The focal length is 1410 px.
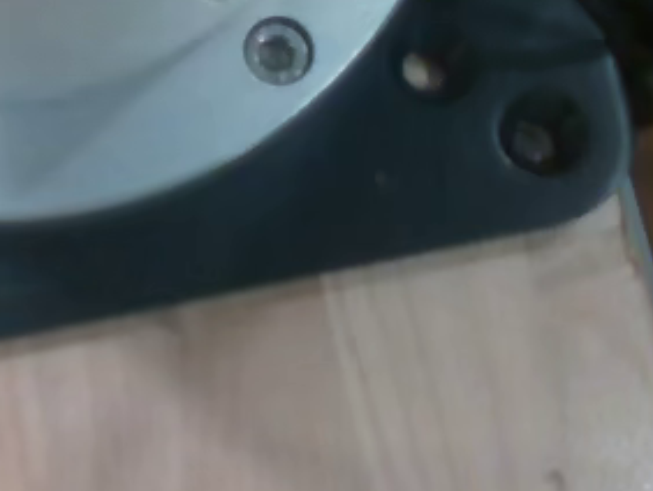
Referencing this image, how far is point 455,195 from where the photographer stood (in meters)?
0.186

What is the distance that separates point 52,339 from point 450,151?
5.7cm

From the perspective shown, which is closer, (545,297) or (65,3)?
(65,3)

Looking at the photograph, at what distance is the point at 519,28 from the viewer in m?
0.190

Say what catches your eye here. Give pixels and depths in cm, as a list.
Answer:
- black base plate (56,248): 17.7 cm

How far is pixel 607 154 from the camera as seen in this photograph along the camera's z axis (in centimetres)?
19.0

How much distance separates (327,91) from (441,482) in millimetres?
53

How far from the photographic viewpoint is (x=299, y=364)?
185 mm

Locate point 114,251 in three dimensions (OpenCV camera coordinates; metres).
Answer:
(-0.027, 0.001, 0.178)

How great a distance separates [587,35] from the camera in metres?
0.191

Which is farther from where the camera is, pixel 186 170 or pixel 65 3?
pixel 186 170

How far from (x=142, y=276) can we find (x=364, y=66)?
4.0 centimetres

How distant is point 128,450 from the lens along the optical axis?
0.180m

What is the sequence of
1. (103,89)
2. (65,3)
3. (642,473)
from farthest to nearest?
1. (642,473)
2. (103,89)
3. (65,3)

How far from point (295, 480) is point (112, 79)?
0.185 feet

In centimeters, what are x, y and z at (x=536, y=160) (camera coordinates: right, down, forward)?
(2.8, -1.1, 19.2)

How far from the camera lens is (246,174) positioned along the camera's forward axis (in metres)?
0.181

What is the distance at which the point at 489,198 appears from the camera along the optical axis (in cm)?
18.6
